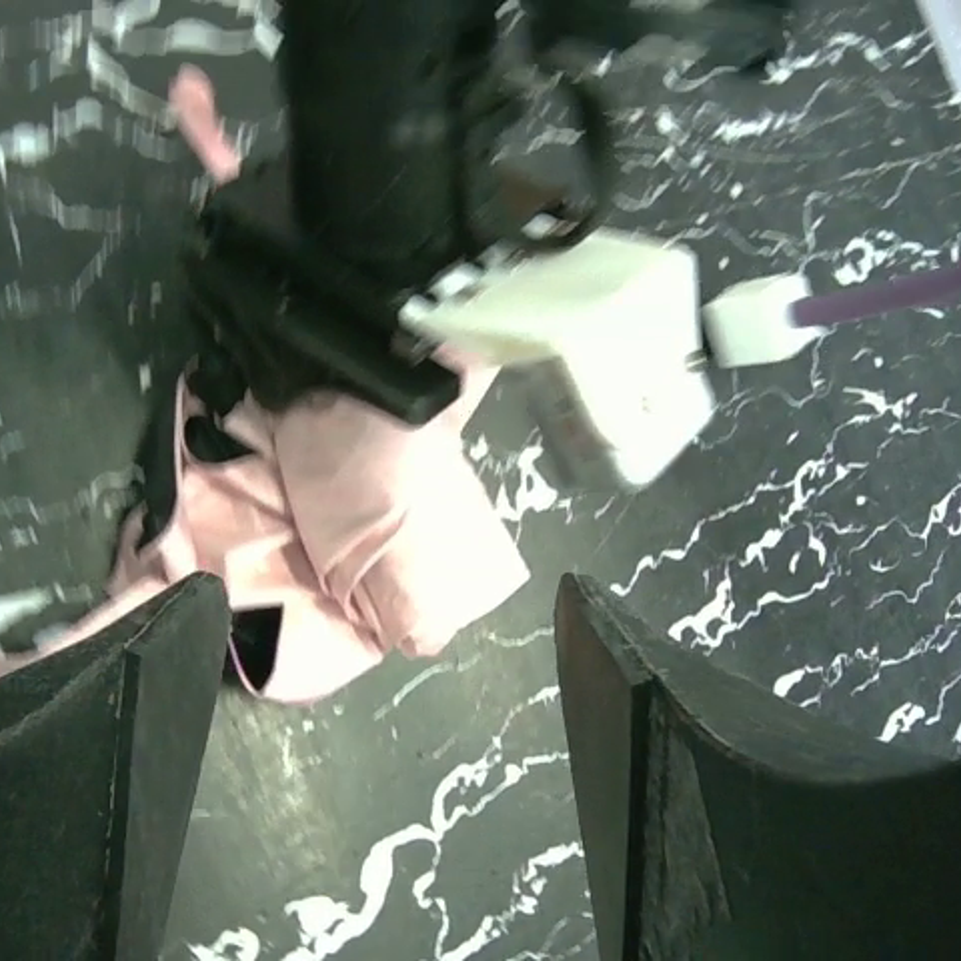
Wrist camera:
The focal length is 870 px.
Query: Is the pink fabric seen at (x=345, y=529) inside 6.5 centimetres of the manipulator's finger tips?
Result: no
